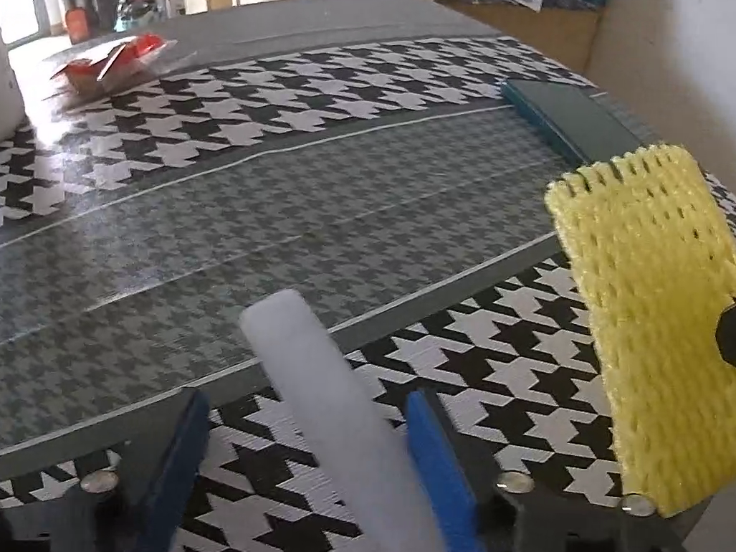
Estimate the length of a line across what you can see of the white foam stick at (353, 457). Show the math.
Real size ≈ 2.2 cm
Opposite edges: (327, 474), (395, 430)
Size in pixels = √((395 - 327)² + (474 - 430)²) = 81 px
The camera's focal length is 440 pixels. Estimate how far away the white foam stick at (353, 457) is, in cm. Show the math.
Depth = focal length · real size / size in pixels = 440 · 2.2 / 81 = 12.0 cm
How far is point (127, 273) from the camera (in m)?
0.158
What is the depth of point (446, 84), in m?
0.270
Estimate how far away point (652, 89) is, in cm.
67.9
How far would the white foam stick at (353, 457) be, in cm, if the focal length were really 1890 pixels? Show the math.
Depth = focal length · real size / size in pixels = 1890 · 2.2 / 81 = 51.3 cm
